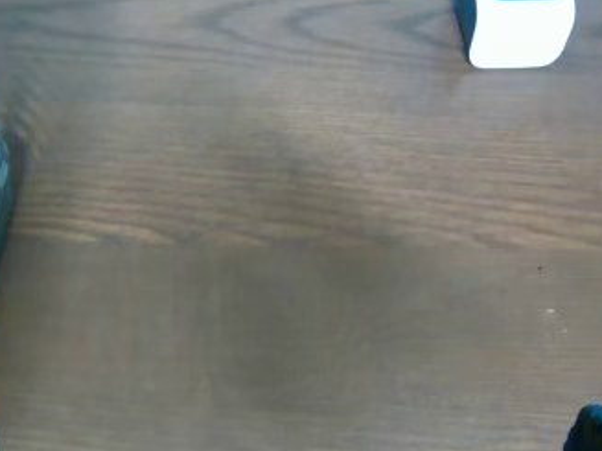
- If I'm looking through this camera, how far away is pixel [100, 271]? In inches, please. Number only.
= 18.1
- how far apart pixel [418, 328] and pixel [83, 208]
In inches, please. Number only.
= 11.2
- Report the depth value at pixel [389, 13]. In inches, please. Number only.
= 24.0
